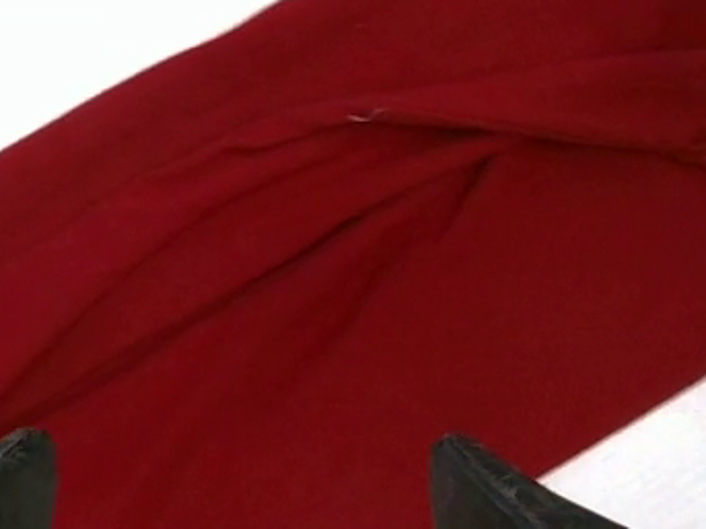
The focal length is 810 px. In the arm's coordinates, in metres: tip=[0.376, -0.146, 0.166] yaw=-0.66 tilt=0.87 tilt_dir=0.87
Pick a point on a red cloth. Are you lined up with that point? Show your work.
Red cloth: at (509, 178)
Going straight down, the gripper lands at: (241, 393)
Error right in the picture ≈ 0.098 m
Error up in the picture ≈ 0.077 m
Picture right, in the arm's axes = (cos(yaw), sin(yaw)) = (cos(-0.66), sin(-0.66)) = (0.790, -0.613)
Picture up, in the arm's axes = (-sin(yaw), cos(yaw)) = (0.613, 0.790)
Move = error right · picture right + error up · picture up = 0.098 · (0.790, -0.613) + 0.077 · (0.613, 0.790) = (0.125, 0.001) m
Target = tip + move = (0.376, -0.146) + (0.125, 0.001) = (0.501, -0.145) m
Length of the move = √(0.125² + 0.001²) = 0.125 m
Lined up (within 0.02 m)? 0.125 ≥ 0.02, so no
